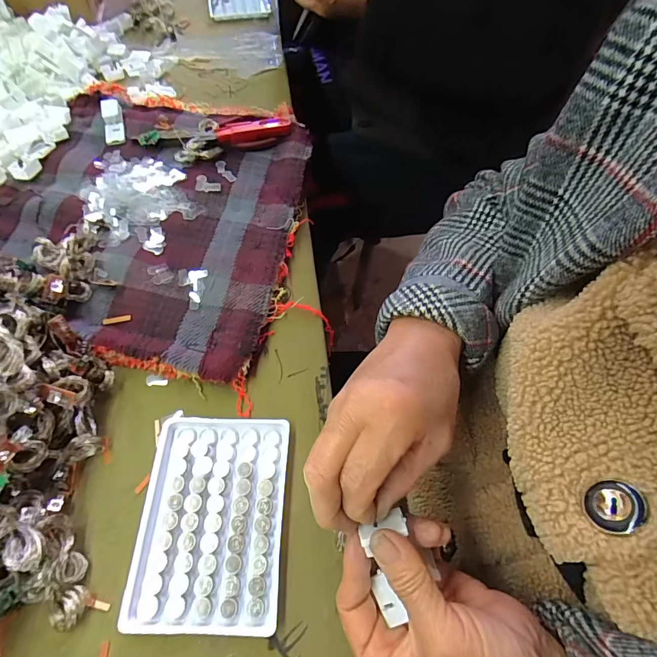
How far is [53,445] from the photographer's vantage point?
28.4 cm

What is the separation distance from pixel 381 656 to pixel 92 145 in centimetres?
52.3

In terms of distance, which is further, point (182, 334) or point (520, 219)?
point (182, 334)

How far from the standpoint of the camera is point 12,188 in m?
0.396

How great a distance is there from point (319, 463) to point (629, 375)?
156mm

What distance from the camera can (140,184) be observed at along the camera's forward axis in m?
0.405

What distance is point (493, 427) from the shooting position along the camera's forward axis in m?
0.312

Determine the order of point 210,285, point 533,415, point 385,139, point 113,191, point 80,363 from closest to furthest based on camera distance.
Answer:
point 533,415 < point 80,363 < point 210,285 < point 113,191 < point 385,139

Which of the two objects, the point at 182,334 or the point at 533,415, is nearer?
the point at 533,415

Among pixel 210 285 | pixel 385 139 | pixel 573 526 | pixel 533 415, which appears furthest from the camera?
pixel 385 139

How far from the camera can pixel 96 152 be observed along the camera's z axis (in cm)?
43.3

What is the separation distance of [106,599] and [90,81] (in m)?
0.564

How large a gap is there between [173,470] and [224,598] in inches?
3.46

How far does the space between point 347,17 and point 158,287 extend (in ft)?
1.557

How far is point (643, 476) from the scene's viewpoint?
17.2cm

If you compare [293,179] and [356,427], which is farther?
[293,179]

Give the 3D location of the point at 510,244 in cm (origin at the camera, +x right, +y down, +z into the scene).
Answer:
(12.6, -5.8, 27.6)

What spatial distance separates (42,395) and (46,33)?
19.64 inches

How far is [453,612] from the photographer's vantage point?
0.199 metres

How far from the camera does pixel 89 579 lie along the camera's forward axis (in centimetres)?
25.5

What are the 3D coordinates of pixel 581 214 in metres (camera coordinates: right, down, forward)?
(0.137, -0.061, 0.216)

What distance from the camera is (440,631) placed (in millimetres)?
191

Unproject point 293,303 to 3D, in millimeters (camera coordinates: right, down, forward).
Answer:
(-31, -22, 353)
